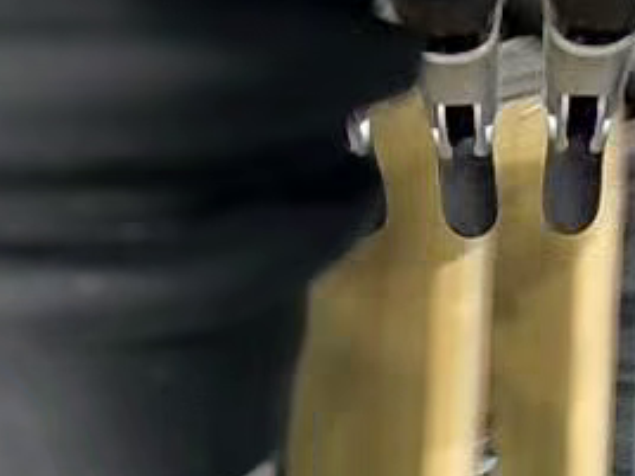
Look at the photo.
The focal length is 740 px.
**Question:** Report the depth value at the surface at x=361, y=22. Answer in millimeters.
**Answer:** 60

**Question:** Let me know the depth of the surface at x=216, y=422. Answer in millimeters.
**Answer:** 61

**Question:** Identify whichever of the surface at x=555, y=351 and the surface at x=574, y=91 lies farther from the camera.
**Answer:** surface at x=555, y=351

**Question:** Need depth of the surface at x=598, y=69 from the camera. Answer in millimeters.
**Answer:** 144

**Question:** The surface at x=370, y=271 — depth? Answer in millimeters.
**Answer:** 468

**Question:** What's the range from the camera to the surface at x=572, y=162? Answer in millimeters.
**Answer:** 172

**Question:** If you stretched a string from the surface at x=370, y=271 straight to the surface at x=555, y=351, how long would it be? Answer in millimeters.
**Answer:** 209

